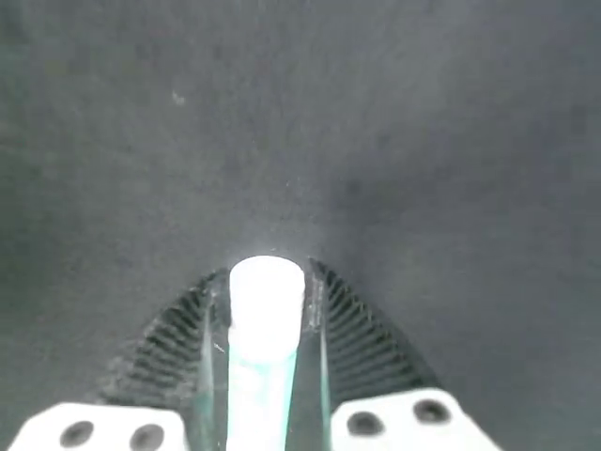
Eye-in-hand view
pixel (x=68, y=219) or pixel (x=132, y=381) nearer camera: Pixel (x=132, y=381).
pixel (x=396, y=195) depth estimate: 17.7 centimetres.
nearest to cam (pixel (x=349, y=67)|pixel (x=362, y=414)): Pixel (x=362, y=414).
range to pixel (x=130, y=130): 16.4 centimetres.
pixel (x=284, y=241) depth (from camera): 18.0 centimetres.
